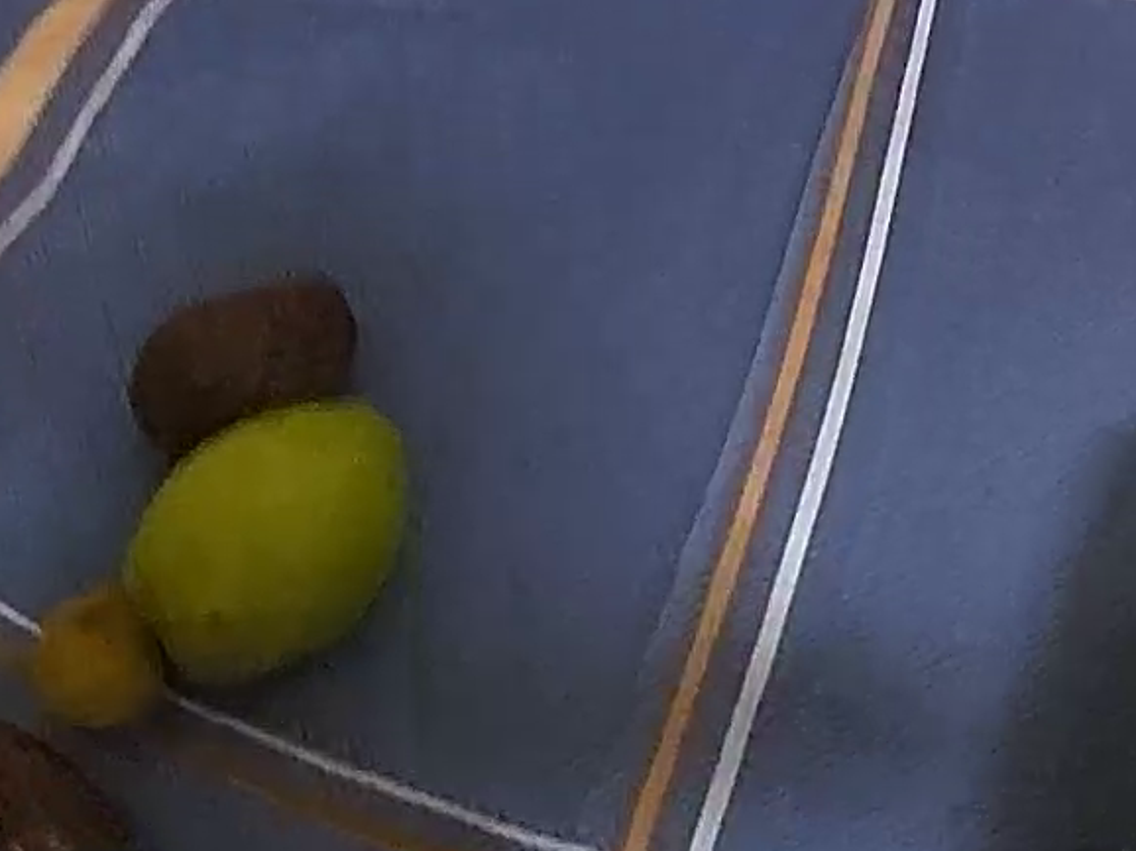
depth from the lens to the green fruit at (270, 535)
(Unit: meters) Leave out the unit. 0.176
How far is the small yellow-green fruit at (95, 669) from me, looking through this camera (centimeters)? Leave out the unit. 18.3
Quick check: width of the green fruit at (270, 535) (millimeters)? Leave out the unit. 48
